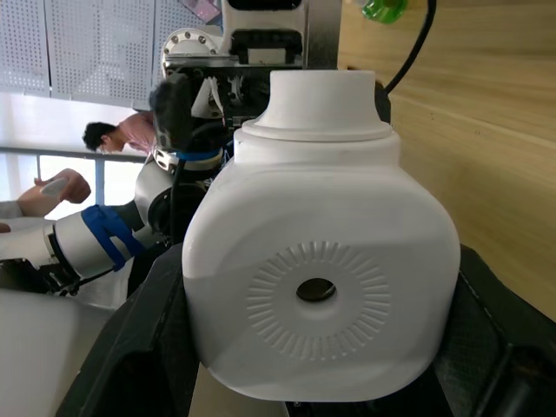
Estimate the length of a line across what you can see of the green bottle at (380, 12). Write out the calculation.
Real size ≈ 4.0 cm
Opposite edges: (362, 12), (402, 12)
Size in pixels = 402 − 362 = 40 px
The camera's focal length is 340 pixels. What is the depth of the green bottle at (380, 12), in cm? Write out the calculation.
Distance = focal length × real size / size in pixels = 340 × 4.0 / 40 = 34.0 cm
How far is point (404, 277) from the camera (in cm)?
6.9
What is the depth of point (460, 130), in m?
0.273
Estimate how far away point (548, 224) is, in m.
0.214
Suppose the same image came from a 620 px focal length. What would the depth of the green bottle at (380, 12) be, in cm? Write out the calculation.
Distance = focal length × real size / size in pixels = 620 × 4.0 / 40 = 62.0 cm
